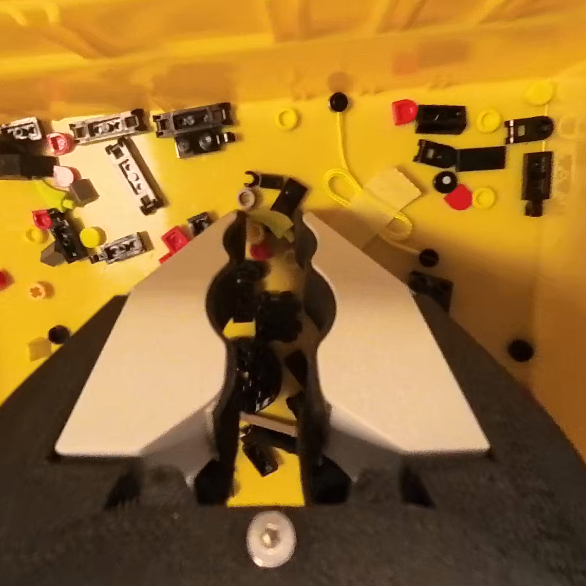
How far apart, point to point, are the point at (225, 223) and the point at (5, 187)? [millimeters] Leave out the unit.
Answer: 100
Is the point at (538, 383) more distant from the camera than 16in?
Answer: no
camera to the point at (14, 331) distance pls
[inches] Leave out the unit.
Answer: 6.7
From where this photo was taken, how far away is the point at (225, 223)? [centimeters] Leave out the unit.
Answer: 12.0
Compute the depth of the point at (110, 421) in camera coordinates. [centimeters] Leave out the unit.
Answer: 6.8
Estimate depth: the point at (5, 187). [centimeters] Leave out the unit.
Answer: 15.4
